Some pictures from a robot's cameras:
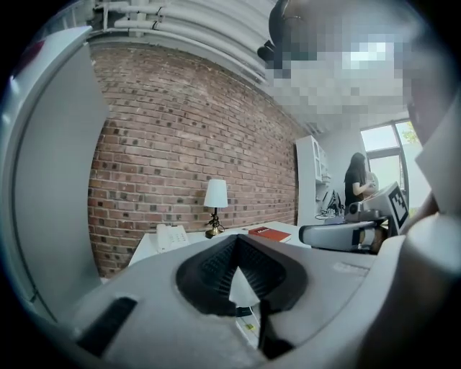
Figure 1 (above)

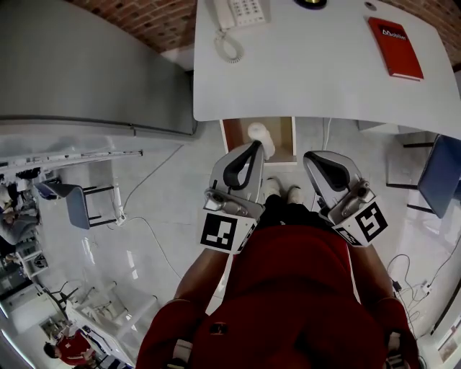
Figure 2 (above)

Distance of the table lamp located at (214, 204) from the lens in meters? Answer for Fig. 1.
0.664 m
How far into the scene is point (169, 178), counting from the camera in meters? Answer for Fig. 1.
0.684 m
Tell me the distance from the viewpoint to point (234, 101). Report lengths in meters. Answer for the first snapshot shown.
1.026 m
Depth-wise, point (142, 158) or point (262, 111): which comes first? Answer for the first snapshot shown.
Point (142, 158)
